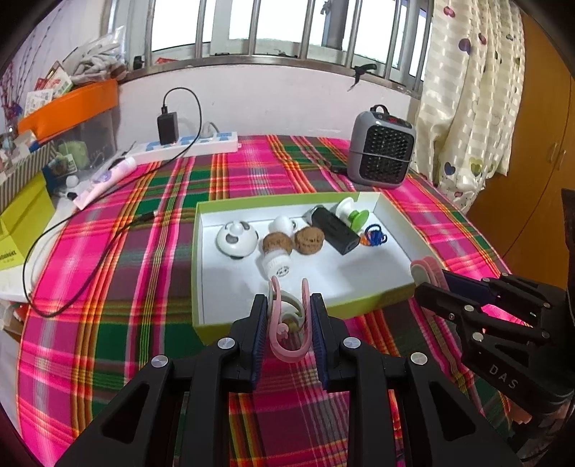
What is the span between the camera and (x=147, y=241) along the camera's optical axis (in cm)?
22.5

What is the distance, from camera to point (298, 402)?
0.427ft

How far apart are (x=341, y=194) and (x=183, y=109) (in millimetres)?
491

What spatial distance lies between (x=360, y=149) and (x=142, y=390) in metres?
0.375

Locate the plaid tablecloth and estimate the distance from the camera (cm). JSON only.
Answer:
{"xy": [119, 272], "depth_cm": 18.8}

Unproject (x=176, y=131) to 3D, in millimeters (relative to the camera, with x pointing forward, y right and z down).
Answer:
(382, -236, -240)

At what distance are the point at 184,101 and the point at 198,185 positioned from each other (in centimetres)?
33.6

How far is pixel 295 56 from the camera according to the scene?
1.468 feet

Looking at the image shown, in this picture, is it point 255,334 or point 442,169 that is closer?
point 255,334

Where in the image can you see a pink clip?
(290, 323)

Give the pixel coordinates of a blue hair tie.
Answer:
(373, 237)

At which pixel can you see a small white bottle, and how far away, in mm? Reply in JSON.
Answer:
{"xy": [276, 264], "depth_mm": 189}

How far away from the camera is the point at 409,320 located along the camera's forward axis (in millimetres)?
186

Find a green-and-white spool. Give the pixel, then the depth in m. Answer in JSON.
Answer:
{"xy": [354, 214], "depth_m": 0.255}

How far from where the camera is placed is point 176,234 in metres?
0.237

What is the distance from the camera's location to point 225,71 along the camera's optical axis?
0.419 m

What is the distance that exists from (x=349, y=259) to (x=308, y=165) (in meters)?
0.229

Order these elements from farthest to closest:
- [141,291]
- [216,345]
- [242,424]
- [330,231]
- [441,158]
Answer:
[441,158] > [330,231] > [141,291] > [242,424] > [216,345]

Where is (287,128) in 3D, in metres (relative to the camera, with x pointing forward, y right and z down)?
(0.570, -0.001, -0.331)

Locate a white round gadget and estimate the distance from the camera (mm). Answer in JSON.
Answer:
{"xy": [237, 238], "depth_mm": 215}

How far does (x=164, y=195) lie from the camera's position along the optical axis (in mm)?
293

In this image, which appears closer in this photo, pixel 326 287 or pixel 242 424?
pixel 242 424

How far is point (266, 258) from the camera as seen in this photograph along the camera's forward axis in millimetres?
194
